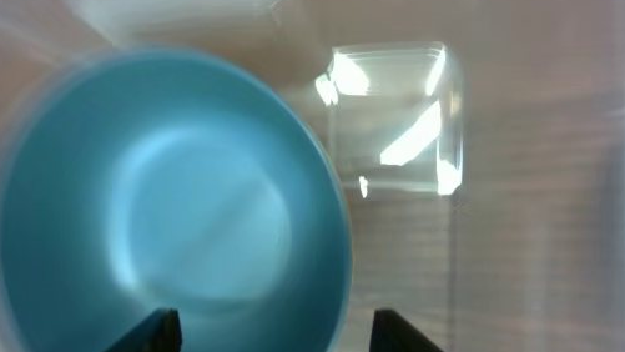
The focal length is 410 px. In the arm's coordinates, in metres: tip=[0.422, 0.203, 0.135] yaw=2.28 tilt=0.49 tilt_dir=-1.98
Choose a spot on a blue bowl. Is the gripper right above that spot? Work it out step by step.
Blue bowl: pixel (170, 202)
Where the gripper would land: (313, 264)
Error right in the image ≈ -0.080 m
Error up in the image ≈ 0.025 m
Image right, in the arm's axes = (cos(yaw), sin(yaw)) = (cos(2.28), sin(2.28)) = (-0.651, 0.759)
Image up, in the arm's axes = (-sin(yaw), cos(yaw)) = (-0.759, -0.651)
Move = error right * image right + error up * image up = -0.080 * (-0.651, 0.759) + 0.025 * (-0.759, -0.651) = (0.033, -0.077) m
Goal = tip + move = (0.422, 0.203) + (0.033, -0.077) = (0.455, 0.126) m
Length of the move = sqrt(0.033^2 + (-0.077)^2) = 0.084 m
Lined up (within 0.02 m)? 0.084 >= 0.02, so no
